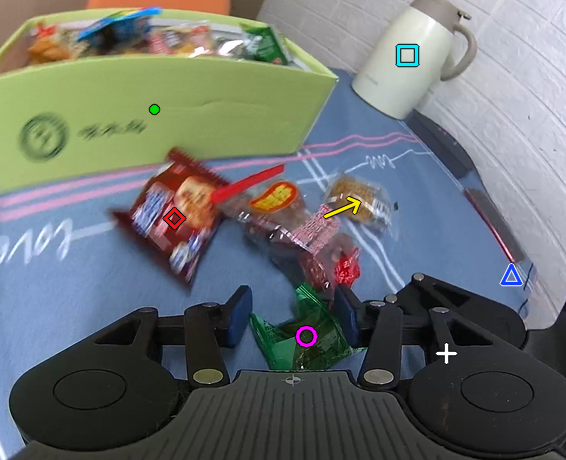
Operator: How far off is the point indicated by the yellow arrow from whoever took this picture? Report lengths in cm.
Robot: The camera is 23.8 centimetres from the point indicated by the yellow arrow.
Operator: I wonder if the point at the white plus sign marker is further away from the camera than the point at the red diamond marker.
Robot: no
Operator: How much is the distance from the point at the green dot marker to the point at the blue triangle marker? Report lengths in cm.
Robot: Estimated: 46.6 centimetres.
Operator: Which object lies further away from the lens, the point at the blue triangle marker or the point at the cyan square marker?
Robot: My answer is the point at the cyan square marker.
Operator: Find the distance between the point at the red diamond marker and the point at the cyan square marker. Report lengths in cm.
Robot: That's roughly 47.0 centimetres.
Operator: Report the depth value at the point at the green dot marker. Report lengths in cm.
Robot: 16.7 centimetres, roughly.
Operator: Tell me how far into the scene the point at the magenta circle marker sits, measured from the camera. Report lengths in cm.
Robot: 13.9 centimetres from the camera.
